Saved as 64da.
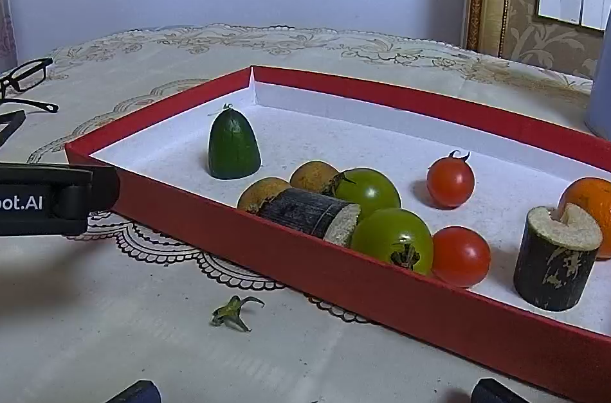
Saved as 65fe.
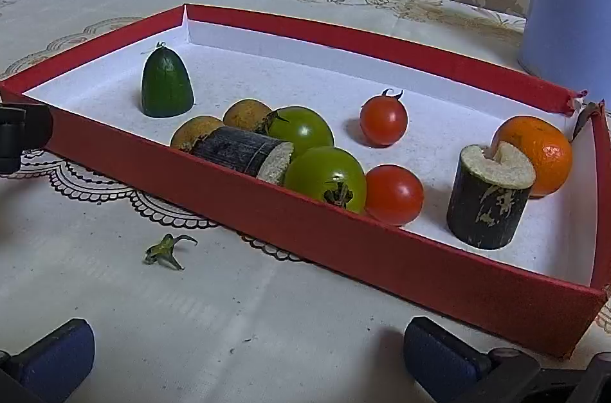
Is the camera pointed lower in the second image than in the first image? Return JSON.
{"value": "yes"}
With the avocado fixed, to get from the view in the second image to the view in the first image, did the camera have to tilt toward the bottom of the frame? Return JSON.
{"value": "no"}
